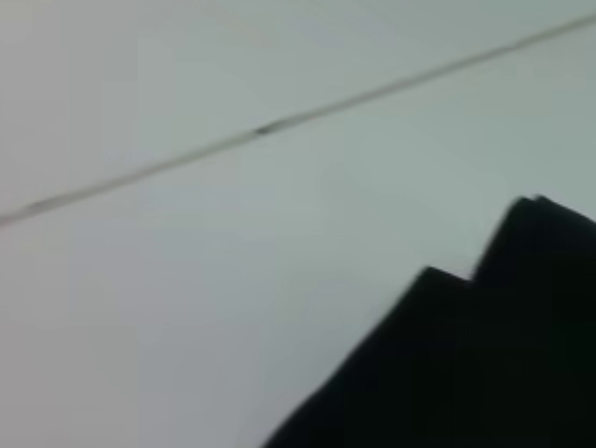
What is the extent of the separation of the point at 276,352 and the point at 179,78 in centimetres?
19.0

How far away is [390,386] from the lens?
368 mm

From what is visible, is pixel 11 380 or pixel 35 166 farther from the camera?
pixel 35 166

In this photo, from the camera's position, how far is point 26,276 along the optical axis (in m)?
0.40

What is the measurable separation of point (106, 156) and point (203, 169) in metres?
0.03

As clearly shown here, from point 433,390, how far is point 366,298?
5.9cm

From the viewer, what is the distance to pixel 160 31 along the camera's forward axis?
585 mm

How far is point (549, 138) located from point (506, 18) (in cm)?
14.4

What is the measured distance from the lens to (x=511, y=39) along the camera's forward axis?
65.2cm

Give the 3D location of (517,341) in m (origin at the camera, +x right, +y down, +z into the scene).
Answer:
(0.066, 0.035, 0.393)

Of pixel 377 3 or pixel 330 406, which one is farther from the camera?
pixel 377 3

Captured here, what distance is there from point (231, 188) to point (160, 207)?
30mm

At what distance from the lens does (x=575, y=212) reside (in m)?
0.46

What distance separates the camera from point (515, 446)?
0.35m

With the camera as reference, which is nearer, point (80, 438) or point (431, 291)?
point (80, 438)

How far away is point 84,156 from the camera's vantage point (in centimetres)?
47.3

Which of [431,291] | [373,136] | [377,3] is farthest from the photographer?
[377,3]

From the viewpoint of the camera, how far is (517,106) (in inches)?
22.83

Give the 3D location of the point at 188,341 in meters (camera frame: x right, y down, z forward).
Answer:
(-0.031, 0.034, 0.385)

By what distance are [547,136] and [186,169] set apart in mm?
168

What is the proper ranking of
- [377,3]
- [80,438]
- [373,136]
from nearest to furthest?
[80,438]
[373,136]
[377,3]

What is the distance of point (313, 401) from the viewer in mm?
363

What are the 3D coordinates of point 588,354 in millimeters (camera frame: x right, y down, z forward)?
(87, 39, 391)
